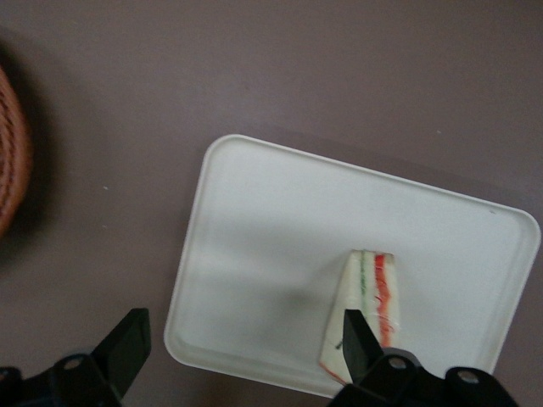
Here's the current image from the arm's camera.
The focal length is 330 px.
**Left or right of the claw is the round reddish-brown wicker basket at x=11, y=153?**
Left

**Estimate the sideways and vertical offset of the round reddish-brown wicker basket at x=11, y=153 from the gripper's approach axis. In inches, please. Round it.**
9 in left and 3 in up

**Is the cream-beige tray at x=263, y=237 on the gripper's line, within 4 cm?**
Yep

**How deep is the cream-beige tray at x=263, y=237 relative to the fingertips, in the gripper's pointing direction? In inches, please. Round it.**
8 in

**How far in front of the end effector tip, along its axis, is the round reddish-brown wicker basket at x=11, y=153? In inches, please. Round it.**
6 in

